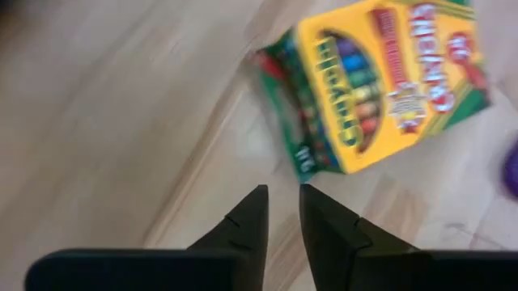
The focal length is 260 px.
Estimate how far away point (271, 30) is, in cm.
13.0
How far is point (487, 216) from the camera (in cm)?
17.4
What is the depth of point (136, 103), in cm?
11.5
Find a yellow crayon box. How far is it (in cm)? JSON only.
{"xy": [373, 77], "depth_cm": 12.4}
